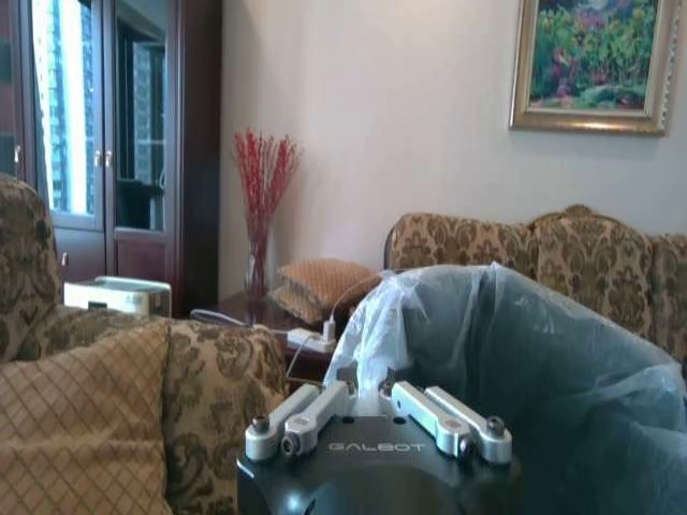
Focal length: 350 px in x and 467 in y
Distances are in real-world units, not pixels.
Distance between the spot at 83,178 and the spot at 393,78 please
Tell me briefly. Close to 1.84 m.
Of the two, the bin at 536,355 and the spot at 419,219, which one is farther back? Tell me briefly. The spot at 419,219 is deeper.
what depth is the spot at 203,124 at
Tell me briefly. The spot at 203,124 sits about 2.00 m away.
distance from camera to the spot at 393,78? Tell me briefly. The spot at 393,78 sits about 2.04 m away.
